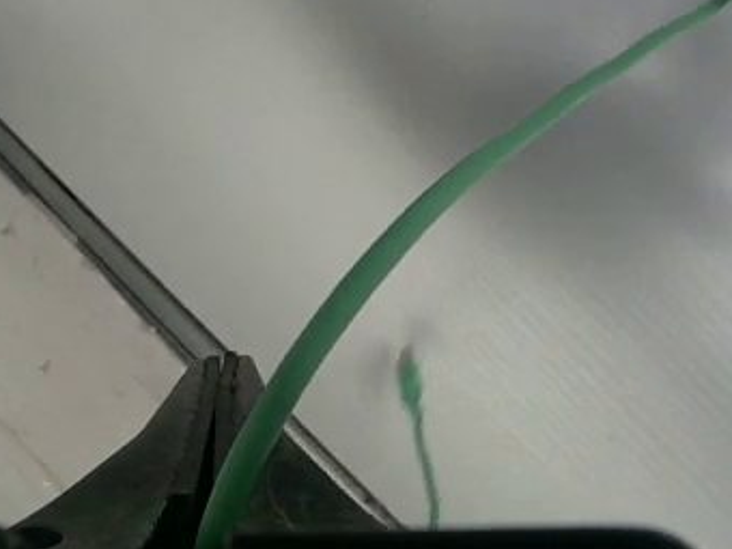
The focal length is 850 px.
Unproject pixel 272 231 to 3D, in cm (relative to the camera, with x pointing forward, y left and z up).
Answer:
(39.1, 4.4, 2.0)

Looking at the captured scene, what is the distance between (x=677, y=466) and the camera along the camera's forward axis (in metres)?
0.383

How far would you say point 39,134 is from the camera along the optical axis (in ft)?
1.304

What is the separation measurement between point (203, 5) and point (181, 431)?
0.322m

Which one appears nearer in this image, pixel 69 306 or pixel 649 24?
pixel 649 24

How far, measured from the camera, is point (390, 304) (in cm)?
38.8

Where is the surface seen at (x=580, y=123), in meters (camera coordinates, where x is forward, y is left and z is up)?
(0.377, -0.090, 0.065)

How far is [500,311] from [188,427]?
0.955 feet

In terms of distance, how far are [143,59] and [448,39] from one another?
14.1 cm

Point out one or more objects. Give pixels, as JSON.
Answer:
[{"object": "thin pale green cable", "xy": [487, 160]}]

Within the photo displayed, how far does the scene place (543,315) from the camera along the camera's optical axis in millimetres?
384

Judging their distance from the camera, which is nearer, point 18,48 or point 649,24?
point 649,24

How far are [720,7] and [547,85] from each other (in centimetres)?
7.4

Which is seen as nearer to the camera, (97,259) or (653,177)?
(653,177)

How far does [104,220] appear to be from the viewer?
15.66 inches

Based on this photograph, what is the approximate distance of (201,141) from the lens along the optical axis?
39.1cm

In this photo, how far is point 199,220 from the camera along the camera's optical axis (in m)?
0.394

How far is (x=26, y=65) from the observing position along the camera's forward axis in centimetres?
39.5
